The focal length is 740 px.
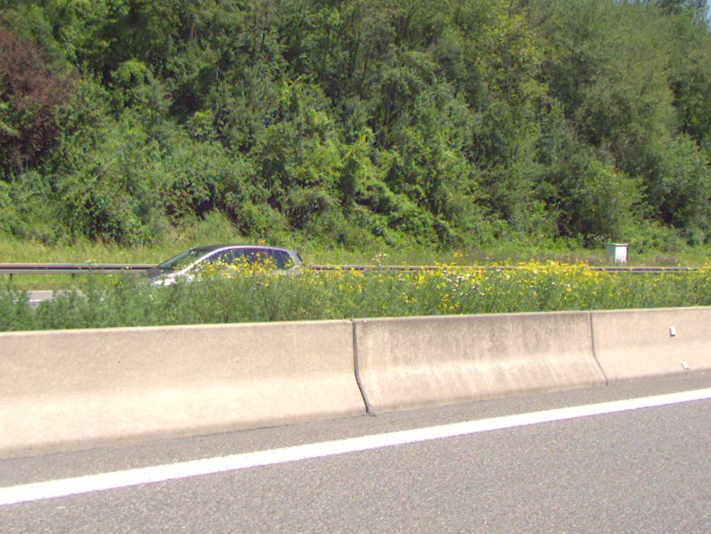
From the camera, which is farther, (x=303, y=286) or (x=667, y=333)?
(x=667, y=333)

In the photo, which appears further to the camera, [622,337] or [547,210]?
[547,210]

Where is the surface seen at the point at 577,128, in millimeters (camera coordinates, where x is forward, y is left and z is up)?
(62772, -17651, 10755)

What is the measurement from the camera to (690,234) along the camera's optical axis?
209ft

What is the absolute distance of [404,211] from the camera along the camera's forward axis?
4343 centimetres

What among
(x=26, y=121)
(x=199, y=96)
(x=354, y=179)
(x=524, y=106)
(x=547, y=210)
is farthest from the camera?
(x=524, y=106)

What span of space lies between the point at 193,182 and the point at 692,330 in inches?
1028

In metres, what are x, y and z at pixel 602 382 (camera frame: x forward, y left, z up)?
(8.88, -2.74, -1.24)

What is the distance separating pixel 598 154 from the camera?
58957 mm

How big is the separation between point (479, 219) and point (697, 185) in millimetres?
27422

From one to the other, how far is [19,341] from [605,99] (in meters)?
60.7

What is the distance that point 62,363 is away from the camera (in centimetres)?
526

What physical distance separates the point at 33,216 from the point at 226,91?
15821mm

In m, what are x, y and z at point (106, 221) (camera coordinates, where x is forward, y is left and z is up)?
(31.71, 11.03, 1.93)

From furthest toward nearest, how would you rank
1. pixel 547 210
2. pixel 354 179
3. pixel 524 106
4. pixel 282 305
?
pixel 524 106 → pixel 547 210 → pixel 354 179 → pixel 282 305

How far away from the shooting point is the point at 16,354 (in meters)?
5.02

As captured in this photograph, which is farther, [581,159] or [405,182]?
[581,159]

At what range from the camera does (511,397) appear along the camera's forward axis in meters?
7.76

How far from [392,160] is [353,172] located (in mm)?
2479

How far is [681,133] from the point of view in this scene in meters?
71.4

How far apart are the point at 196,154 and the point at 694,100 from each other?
198 feet

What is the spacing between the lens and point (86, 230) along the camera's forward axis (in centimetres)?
3164

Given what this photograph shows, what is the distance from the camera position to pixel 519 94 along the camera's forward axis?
2444 inches
